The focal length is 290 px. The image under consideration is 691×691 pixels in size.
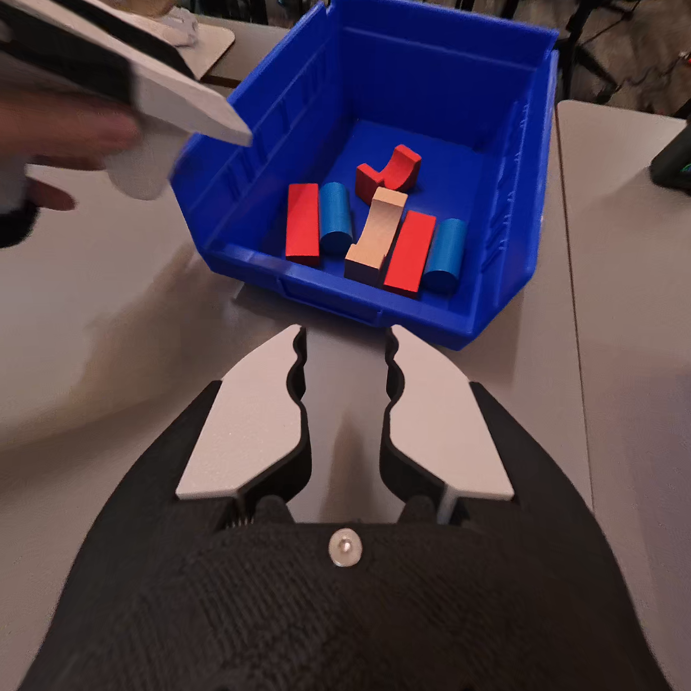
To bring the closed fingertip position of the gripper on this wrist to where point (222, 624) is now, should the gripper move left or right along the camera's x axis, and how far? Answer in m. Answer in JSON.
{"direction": "left", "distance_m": 0.018}

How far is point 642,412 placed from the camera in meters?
0.248

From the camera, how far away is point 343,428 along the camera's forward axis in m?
0.212

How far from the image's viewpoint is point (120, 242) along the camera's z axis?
0.896 ft

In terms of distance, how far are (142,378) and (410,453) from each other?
22.8cm

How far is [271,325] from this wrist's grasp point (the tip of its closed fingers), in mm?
118

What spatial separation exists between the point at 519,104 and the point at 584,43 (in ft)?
9.338

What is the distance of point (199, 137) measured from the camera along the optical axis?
0.180m

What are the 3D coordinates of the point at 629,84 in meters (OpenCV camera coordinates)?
(1.744, -1.602, 1.777)

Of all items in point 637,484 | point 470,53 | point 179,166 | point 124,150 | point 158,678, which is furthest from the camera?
point 470,53

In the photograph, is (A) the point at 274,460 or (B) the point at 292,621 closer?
(B) the point at 292,621

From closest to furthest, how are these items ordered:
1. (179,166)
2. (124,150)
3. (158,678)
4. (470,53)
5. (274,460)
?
(158,678) → (274,460) → (124,150) → (179,166) → (470,53)

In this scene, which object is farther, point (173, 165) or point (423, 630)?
point (173, 165)

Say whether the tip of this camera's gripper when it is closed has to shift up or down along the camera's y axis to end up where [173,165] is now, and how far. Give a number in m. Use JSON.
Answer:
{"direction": "up", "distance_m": 0.084}

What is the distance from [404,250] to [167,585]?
0.258 meters

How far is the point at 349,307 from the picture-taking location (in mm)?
209

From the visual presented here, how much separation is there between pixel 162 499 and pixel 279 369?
0.047 meters

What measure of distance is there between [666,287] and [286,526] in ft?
1.443

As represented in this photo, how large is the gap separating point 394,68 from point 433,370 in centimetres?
36.9

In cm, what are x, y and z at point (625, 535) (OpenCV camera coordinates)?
(20.0, 13.6, 20.8)

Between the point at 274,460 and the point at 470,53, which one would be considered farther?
the point at 470,53

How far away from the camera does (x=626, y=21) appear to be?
2112 mm

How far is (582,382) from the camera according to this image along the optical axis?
249 mm

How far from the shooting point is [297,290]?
0.213 meters

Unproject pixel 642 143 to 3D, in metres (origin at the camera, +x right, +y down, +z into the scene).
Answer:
(0.416, -0.283, 0.406)

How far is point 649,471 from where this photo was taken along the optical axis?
0.753 feet

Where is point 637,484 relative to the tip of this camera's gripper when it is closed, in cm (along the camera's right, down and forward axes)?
(22.5, 11.5, 7.9)
